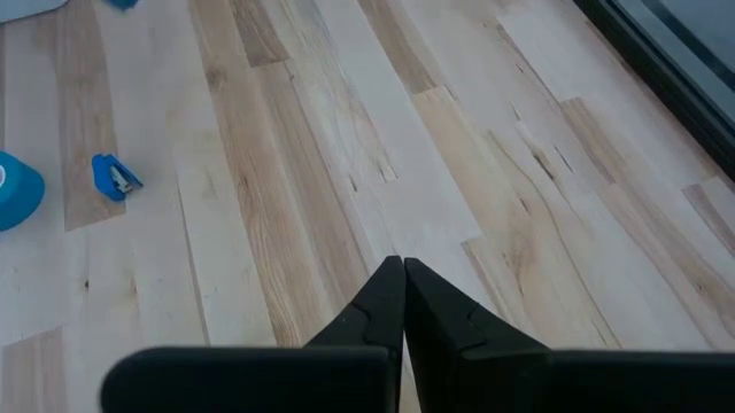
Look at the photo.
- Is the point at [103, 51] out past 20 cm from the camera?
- Yes
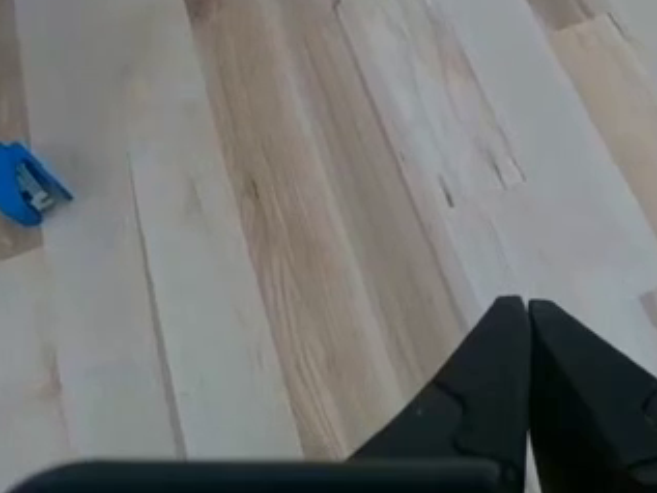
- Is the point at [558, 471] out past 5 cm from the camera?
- Yes
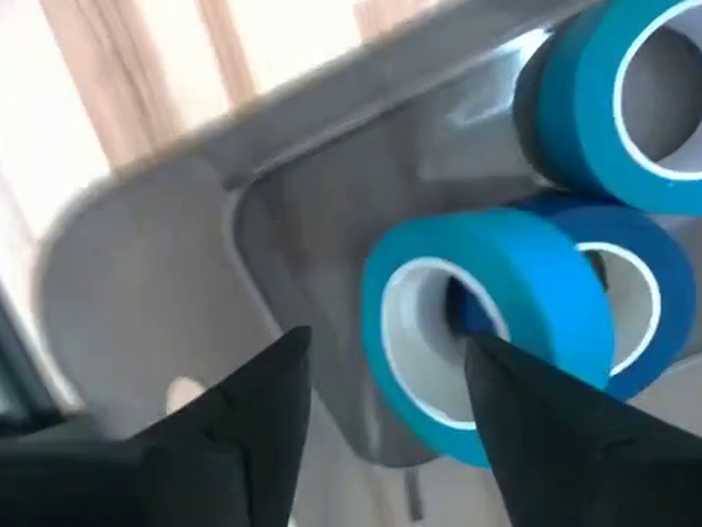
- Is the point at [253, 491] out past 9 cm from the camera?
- No
